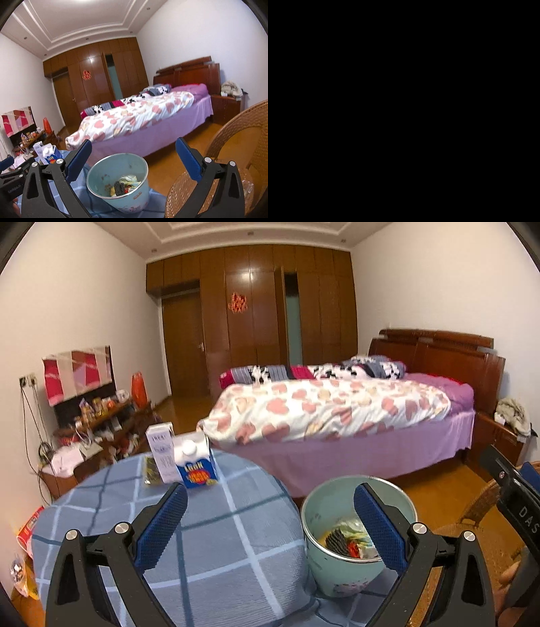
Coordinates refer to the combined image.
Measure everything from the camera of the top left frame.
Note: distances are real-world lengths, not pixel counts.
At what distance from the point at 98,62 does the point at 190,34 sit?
2.890m

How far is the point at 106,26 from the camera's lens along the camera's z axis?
7.733 feet

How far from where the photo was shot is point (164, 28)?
1.943 metres

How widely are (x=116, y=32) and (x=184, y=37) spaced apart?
7.788ft

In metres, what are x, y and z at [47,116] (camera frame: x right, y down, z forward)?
(-2.620, 0.192, 2.359)

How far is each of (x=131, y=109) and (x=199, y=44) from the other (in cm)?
174.6

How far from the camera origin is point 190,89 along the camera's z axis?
4.485ft

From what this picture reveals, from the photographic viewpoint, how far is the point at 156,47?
2.604 metres

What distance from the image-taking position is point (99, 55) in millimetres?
3088

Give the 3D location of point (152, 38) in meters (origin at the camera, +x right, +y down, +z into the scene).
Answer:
(0.620, -2.175, 2.563)

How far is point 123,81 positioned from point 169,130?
2.858 m

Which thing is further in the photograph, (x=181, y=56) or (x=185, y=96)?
(x=181, y=56)

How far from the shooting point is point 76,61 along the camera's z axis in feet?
9.363

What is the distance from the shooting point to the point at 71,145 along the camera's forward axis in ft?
2.459

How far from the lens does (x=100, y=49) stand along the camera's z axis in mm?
3067

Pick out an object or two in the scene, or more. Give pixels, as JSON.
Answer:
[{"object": "wicker chair", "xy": [187, 194]}]

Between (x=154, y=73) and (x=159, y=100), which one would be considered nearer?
(x=159, y=100)

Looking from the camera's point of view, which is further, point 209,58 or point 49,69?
point 49,69
